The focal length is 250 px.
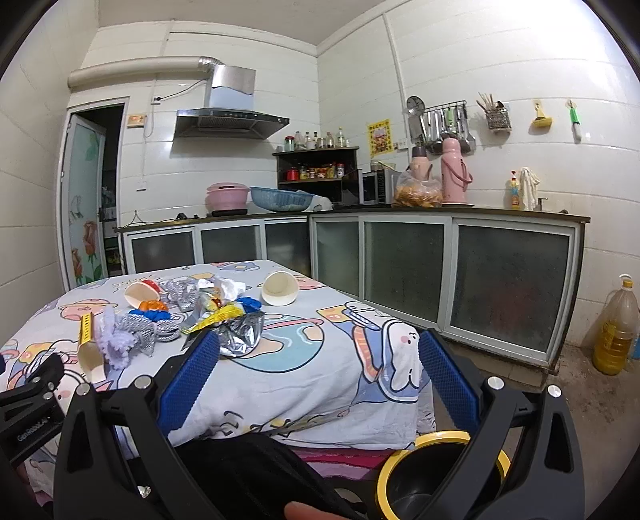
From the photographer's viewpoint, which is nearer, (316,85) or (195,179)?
(195,179)

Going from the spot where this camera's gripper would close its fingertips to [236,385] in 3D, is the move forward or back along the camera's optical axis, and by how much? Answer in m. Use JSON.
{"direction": "forward", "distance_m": 0.114}

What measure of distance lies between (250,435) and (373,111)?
2335 mm

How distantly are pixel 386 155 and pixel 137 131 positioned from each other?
86.21 inches

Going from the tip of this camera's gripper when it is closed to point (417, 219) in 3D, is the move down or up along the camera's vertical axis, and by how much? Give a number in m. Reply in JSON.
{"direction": "up", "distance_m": 0.236}

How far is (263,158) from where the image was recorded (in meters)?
2.23

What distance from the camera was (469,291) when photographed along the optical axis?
98.0cm

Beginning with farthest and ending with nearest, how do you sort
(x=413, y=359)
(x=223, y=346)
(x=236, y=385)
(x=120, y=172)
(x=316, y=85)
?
(x=316, y=85) → (x=120, y=172) → (x=413, y=359) → (x=223, y=346) → (x=236, y=385)

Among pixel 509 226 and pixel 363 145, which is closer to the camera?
pixel 509 226

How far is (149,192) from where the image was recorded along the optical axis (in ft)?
5.42

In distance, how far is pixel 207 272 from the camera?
2.484 ft

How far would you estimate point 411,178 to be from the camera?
1238 millimetres

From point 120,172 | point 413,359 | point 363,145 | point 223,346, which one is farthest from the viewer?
point 363,145

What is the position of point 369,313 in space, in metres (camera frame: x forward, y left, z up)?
(0.440, -0.090, -0.099)

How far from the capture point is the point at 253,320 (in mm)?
318

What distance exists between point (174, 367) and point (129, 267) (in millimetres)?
1600

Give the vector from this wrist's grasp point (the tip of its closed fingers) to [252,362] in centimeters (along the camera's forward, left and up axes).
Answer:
(15.3, 8.6, -9.2)

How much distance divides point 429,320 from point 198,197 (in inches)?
78.81

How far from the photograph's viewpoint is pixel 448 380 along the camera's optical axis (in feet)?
0.25

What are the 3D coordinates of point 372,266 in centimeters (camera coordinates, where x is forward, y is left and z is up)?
(145.2, -31.1, -3.8)

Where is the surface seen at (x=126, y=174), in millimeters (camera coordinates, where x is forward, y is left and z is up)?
(1496, 1636, 718)

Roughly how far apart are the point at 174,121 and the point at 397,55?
6.727 ft

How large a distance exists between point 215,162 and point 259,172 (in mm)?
452

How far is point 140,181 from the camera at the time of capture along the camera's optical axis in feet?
5.21

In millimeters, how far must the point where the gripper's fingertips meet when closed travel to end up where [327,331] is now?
250

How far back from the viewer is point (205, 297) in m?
0.35
